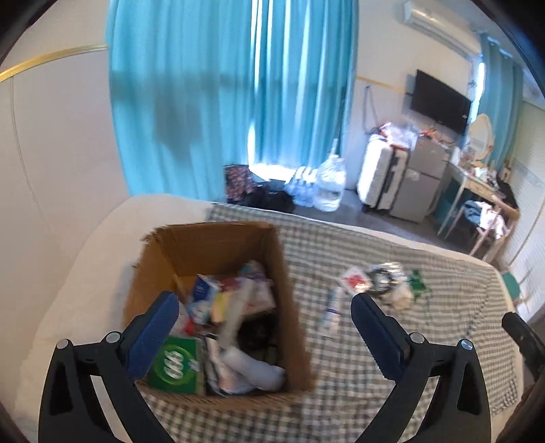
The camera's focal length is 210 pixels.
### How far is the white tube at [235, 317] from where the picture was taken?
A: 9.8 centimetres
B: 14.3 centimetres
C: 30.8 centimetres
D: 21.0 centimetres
C

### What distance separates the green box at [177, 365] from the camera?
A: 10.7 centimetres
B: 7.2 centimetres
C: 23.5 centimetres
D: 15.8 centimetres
C

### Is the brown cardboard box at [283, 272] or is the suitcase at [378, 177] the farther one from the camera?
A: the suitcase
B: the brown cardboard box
A

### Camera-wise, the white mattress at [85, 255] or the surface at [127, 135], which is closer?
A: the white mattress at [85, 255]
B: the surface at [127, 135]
A

